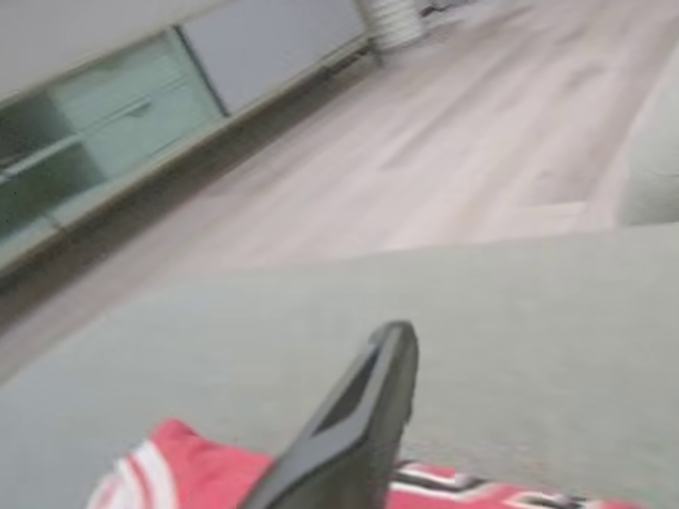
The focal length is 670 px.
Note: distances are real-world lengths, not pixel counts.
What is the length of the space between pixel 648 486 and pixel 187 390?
0.276 meters

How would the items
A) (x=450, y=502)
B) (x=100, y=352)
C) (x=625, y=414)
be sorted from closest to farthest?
1. (x=450, y=502)
2. (x=625, y=414)
3. (x=100, y=352)

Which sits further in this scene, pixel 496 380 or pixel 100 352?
pixel 100 352

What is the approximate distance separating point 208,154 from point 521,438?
8.893ft

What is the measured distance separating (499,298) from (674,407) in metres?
0.136

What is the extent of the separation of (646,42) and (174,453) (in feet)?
6.502

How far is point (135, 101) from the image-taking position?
90.56 inches

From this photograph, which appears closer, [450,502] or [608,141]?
[450,502]

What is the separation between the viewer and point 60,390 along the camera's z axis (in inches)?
19.60

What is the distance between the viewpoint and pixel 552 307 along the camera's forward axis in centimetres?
30.6

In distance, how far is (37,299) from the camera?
2129 millimetres

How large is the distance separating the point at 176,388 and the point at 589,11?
2544 mm

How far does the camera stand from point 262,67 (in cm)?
261.2

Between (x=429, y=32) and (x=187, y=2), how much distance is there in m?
1.168

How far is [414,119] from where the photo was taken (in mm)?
2177

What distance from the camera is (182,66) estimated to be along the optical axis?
2.420 meters

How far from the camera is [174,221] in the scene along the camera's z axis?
2247mm

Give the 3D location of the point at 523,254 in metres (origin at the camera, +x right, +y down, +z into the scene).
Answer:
(0.104, -0.001, 0.379)

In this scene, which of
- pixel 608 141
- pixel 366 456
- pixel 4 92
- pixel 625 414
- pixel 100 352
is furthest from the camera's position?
pixel 4 92

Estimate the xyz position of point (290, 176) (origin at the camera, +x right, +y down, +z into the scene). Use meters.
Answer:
(-0.135, -0.233, 2.178)

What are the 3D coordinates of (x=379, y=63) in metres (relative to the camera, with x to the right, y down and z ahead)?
(0.187, -0.874, 3.208)

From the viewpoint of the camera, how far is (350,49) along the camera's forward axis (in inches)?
117.30

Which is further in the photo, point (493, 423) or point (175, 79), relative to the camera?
point (175, 79)
